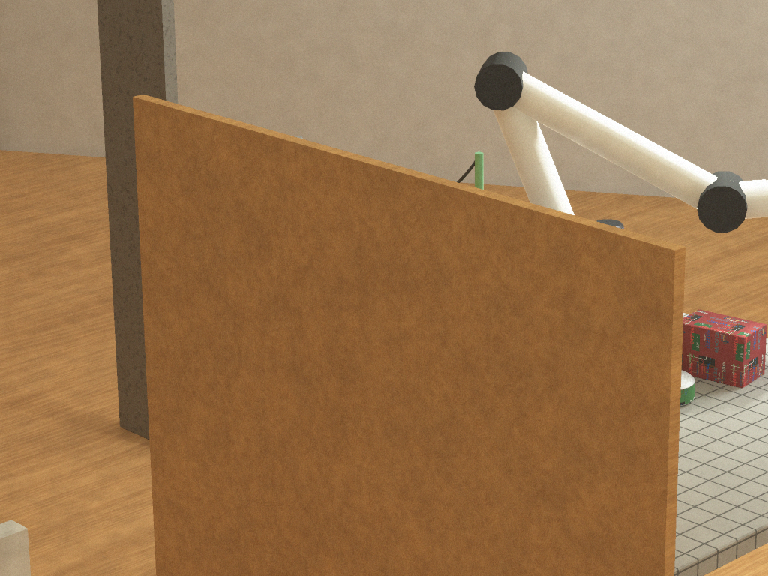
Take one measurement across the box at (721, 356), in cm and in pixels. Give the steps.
True size ≈ 10.4 cm
Endpoints: (716, 381), (730, 316)
Size in pixels = √((730 − 716)² + (381 − 316)²) = 66 px
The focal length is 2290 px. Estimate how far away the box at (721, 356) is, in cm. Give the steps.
Distance = focal length × true size ÷ size in pixels = 2290 × 10.4 ÷ 66 = 360.8 cm
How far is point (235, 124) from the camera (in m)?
3.29
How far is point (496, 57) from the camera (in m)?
3.67
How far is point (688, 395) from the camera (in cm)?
342.2
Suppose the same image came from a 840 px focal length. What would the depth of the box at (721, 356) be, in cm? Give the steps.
Distance = focal length × true size ÷ size in pixels = 840 × 10.4 ÷ 66 = 132.4 cm
